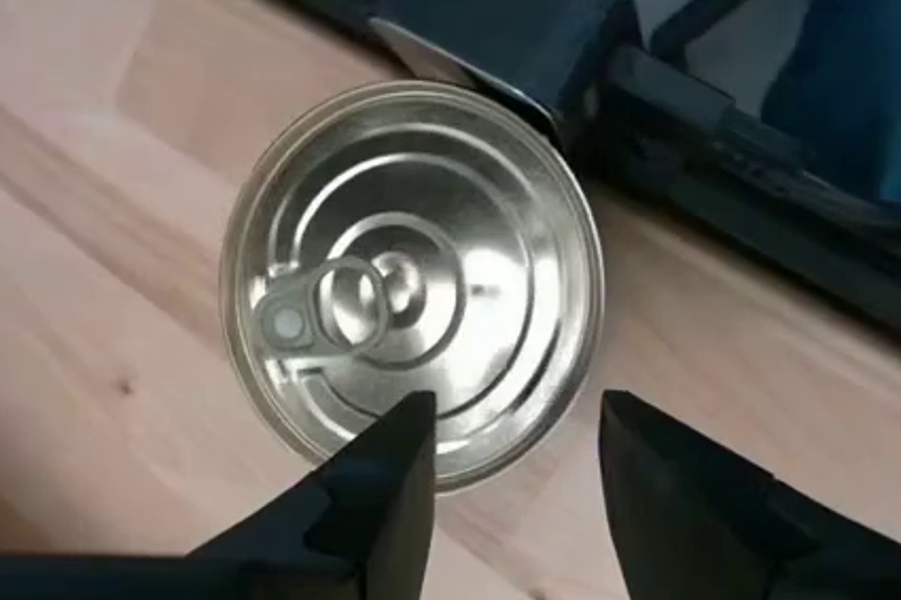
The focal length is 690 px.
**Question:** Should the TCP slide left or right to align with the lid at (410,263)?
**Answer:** left

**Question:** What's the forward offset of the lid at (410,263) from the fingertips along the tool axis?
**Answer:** 0.035m

